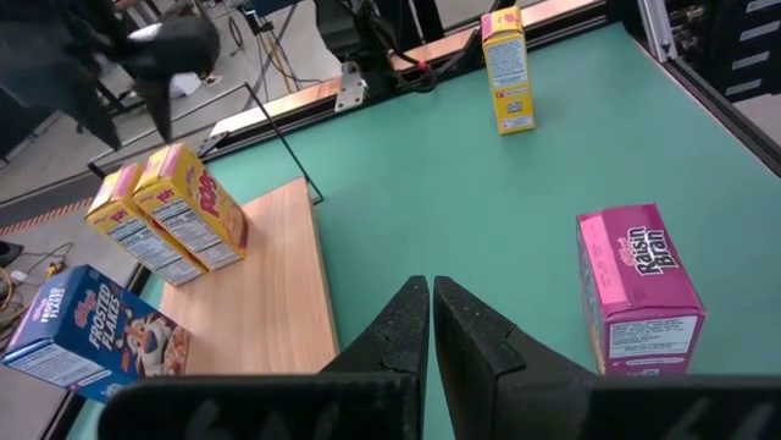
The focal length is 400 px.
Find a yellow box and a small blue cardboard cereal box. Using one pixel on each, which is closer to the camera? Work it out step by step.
Yellow box: pixel (503, 37), depth ≈ 40.2 cm
Small blue cardboard cereal box: pixel (95, 341), depth ≈ 28.8 cm
Depths: 28.8 < 40.2
Closer to the camera: small blue cardboard cereal box
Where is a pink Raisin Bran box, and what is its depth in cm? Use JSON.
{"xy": [643, 307], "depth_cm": 18.1}
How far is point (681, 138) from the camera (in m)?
0.389
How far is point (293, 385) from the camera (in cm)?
3.5
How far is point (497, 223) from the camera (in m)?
0.400
